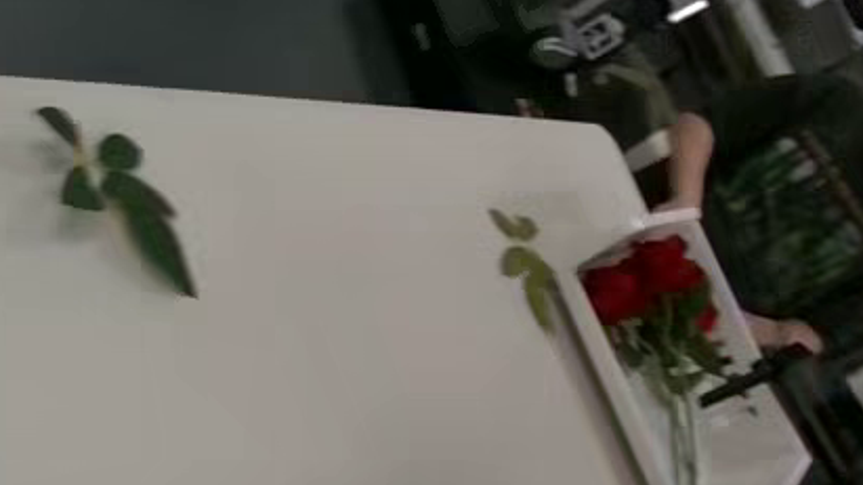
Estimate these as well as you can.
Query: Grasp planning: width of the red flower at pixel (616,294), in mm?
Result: 59
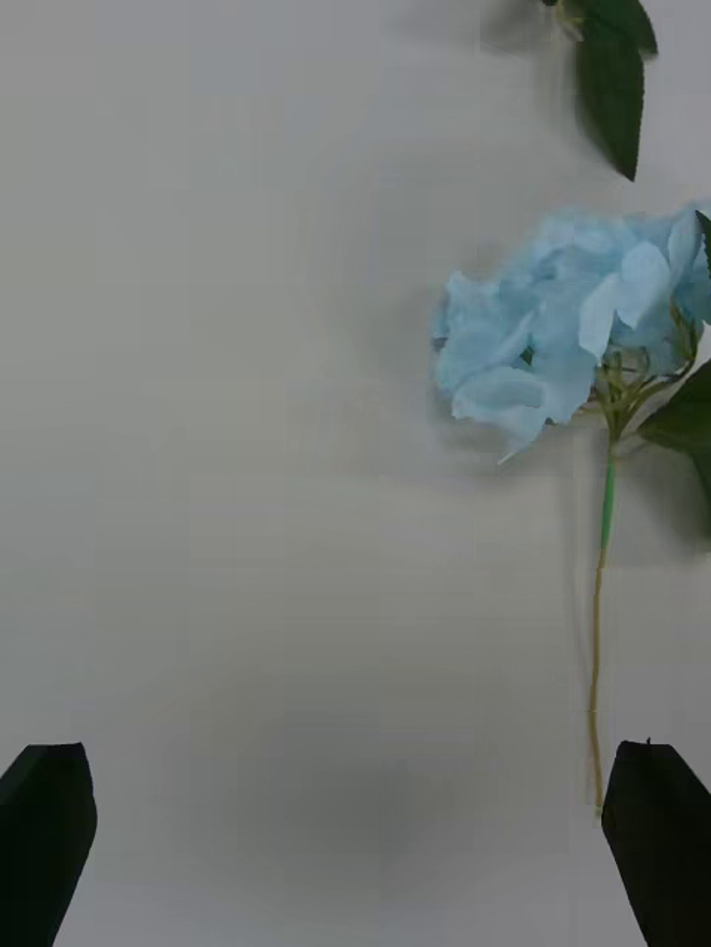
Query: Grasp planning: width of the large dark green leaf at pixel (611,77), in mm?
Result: 31
